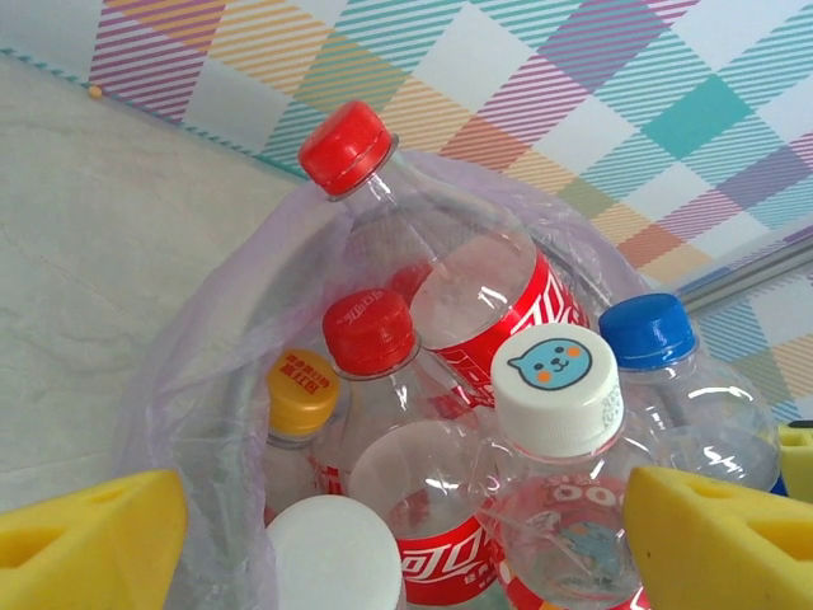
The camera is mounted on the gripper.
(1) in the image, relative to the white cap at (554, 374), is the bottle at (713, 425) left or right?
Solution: right
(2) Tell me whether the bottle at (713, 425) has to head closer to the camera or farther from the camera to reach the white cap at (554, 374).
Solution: closer
